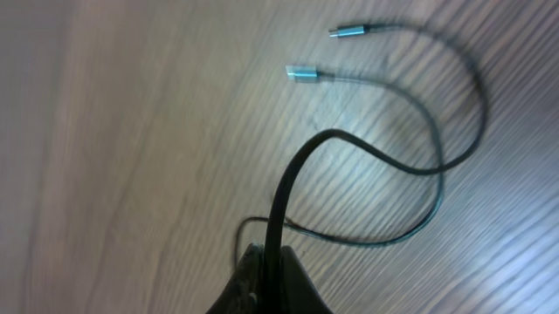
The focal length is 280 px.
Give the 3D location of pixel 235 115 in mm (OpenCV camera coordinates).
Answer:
(-47, -45, 318)

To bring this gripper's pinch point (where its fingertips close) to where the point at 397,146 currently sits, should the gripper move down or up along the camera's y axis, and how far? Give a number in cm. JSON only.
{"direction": "up", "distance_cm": 4.3}

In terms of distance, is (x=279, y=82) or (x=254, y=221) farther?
(x=254, y=221)

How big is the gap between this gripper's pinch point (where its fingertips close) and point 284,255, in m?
0.013

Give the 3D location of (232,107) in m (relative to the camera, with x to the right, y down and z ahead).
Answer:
(-0.050, -0.054, 0.317)

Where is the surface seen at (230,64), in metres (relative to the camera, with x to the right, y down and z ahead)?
(-0.051, -0.100, 0.308)

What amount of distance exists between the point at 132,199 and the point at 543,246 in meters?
0.467

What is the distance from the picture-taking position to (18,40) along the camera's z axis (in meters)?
0.422

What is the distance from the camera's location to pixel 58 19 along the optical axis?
0.385 meters

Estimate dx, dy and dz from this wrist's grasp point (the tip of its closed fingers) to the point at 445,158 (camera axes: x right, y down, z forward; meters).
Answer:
(0.149, -0.032, 0.154)

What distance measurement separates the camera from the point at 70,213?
47.5cm

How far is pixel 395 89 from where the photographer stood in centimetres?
25.3

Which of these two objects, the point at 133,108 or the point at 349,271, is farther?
the point at 133,108

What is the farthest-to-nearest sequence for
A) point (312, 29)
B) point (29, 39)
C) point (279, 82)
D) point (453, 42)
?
point (29, 39), point (279, 82), point (312, 29), point (453, 42)

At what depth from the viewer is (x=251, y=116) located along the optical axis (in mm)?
311

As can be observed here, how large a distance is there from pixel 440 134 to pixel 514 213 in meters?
0.089

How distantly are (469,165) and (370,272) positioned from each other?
144mm

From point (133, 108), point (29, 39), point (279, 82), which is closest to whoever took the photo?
point (279, 82)

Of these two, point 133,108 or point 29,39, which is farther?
point 29,39

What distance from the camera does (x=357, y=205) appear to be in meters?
0.287

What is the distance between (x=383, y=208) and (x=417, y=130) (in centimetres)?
8.1

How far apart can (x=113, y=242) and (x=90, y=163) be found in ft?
0.429

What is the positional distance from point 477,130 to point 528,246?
0.357 ft

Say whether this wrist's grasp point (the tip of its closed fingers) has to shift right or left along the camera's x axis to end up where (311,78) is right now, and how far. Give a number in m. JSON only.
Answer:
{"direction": "right", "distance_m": 0.034}

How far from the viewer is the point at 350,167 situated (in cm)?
28.2

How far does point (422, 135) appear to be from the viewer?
25.2cm

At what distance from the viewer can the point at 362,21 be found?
251 mm
